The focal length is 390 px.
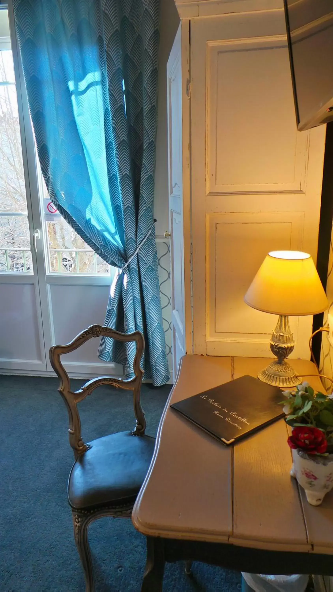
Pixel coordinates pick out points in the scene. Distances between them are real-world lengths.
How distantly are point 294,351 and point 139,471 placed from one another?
72 centimetres

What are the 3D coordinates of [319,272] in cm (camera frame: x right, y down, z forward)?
(56, -9, 143)

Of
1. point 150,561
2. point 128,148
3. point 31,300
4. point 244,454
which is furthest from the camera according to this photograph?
point 31,300

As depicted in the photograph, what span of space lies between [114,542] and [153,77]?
2422 mm

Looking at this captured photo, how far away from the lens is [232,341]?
1525mm

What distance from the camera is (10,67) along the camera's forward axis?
2.59m

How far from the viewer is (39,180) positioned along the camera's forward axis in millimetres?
2684

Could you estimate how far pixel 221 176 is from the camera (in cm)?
138

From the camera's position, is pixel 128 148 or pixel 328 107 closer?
pixel 328 107

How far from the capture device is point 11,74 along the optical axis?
2.59 metres

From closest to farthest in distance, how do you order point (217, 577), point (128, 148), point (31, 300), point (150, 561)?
1. point (150, 561)
2. point (217, 577)
3. point (128, 148)
4. point (31, 300)

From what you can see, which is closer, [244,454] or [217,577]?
[244,454]

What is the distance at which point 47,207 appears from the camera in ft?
8.96

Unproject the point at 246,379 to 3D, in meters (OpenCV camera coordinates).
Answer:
(0.27, 0.28, 1.32)

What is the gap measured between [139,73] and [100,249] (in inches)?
42.8

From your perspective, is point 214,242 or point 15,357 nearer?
point 214,242

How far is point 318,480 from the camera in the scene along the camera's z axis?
0.81 meters

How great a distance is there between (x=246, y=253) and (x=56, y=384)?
2033 millimetres

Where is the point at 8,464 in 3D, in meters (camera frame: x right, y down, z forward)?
(-0.85, 0.90, 2.08)

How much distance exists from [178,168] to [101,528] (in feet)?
5.16

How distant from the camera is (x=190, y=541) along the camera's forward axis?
80 cm

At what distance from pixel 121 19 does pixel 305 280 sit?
2.03 metres

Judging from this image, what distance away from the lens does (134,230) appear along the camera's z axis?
2.52 meters
